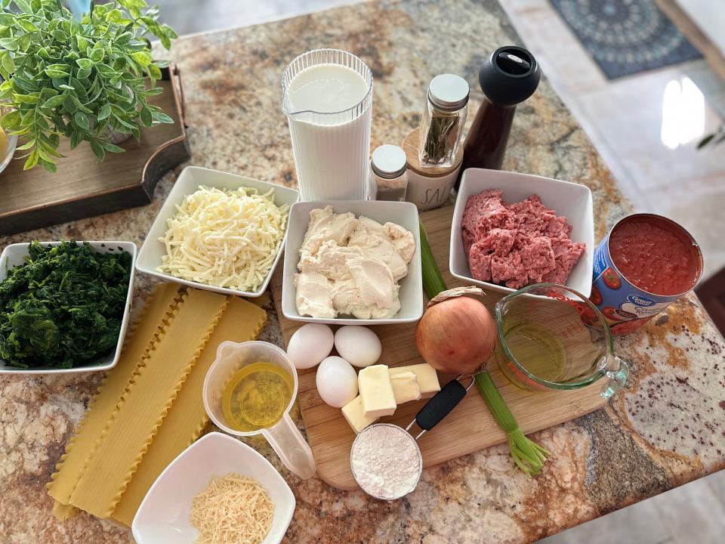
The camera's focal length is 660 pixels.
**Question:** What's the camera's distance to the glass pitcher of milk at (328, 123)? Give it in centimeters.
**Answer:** 65.2 cm.

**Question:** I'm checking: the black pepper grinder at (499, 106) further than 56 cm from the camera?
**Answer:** Yes.

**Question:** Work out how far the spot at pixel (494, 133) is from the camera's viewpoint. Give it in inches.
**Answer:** 28.8 in.

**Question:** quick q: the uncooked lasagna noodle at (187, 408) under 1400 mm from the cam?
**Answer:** Yes.

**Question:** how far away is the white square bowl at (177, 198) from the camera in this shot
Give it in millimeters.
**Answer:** 746 mm.

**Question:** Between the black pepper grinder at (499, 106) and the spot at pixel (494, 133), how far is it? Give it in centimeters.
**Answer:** 3.9 cm.

